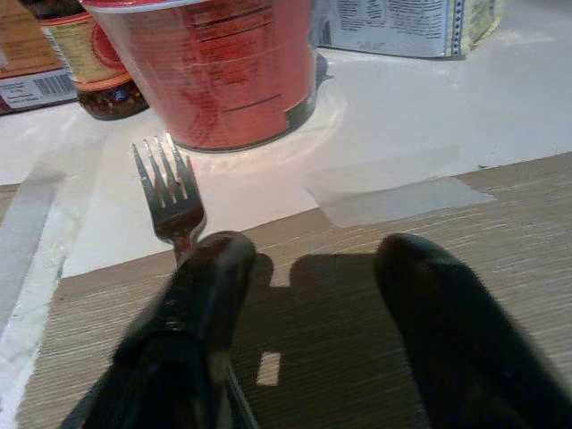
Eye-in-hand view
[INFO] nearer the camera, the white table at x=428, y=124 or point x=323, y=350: point x=323, y=350
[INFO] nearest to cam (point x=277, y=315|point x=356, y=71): point x=277, y=315
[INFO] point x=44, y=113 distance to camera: 298 mm
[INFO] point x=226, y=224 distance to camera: 168 mm
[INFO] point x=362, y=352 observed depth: 113 mm
